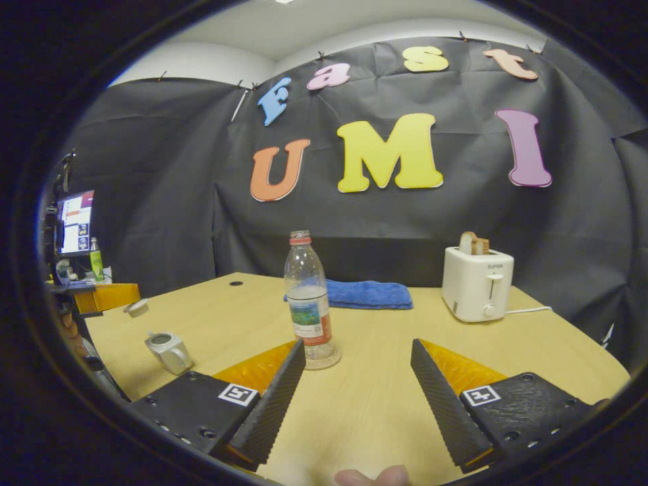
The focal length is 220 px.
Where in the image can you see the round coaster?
(325, 364)

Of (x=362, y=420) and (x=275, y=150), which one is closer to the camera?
(x=362, y=420)

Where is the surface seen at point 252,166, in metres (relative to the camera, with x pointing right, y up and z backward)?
(-0.373, 0.448, -1.042)

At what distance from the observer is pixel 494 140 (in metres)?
0.476

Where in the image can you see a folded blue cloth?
(365, 295)

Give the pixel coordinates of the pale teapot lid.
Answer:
(136,307)

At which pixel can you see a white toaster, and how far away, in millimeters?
[478, 283], 349 millimeters

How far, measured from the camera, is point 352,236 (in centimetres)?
76.9

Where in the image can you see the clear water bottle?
[308,316]

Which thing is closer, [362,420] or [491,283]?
[362,420]

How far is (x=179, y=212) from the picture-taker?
929 mm

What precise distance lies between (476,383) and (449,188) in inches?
26.08

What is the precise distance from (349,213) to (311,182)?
0.738 feet

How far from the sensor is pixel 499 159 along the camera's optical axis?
478 mm

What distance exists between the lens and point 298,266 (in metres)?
0.296

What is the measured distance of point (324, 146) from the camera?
2.710 ft

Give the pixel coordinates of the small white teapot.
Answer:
[168, 352]

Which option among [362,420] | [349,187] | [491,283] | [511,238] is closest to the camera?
[362,420]

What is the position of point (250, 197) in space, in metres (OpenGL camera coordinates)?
(-0.364, 0.257, -1.028)

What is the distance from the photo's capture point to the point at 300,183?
879mm

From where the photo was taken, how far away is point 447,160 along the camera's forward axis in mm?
578

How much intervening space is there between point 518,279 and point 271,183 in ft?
3.444
